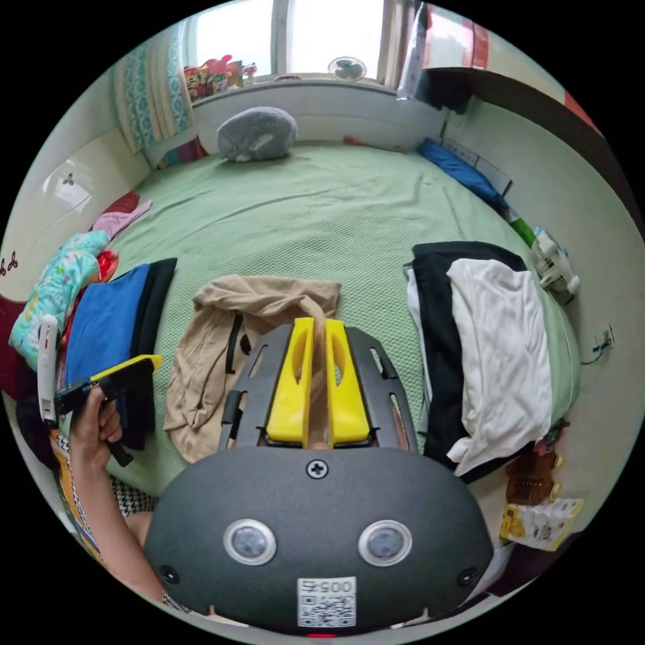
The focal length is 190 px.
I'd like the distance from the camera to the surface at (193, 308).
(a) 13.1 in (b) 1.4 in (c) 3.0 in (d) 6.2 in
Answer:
a
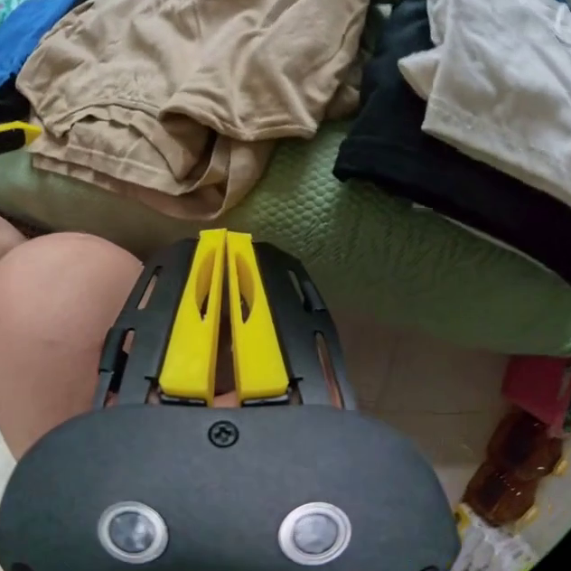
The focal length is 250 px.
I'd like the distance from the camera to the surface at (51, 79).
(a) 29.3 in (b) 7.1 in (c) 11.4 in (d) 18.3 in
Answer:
b
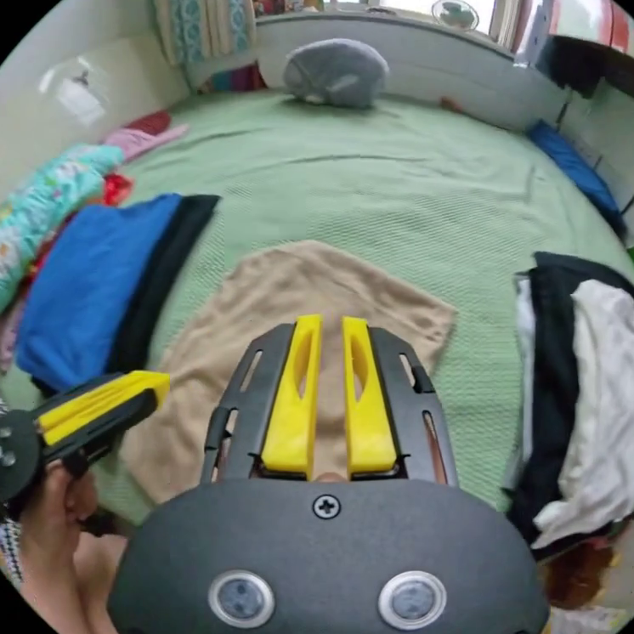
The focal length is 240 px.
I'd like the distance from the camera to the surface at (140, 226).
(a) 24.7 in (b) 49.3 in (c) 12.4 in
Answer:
c
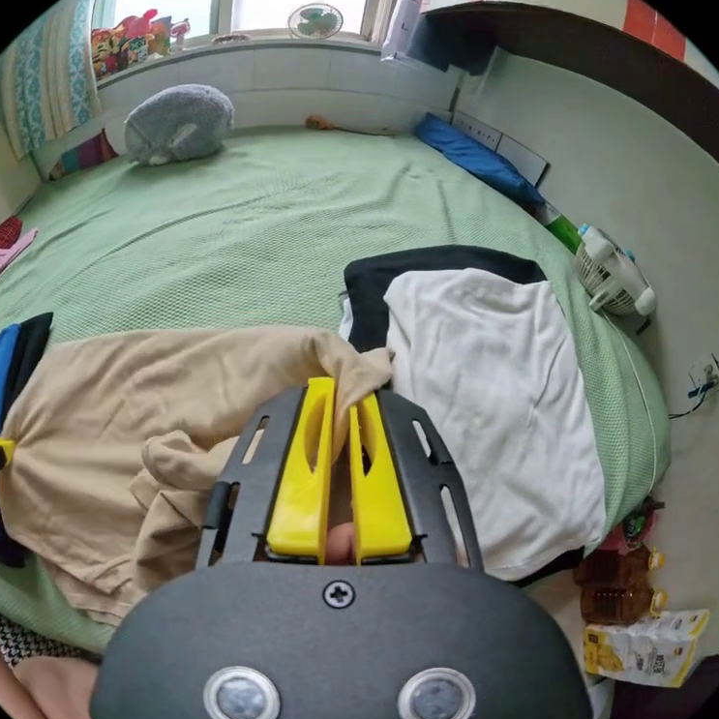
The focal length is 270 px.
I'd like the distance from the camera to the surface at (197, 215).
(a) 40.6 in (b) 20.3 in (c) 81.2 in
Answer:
b
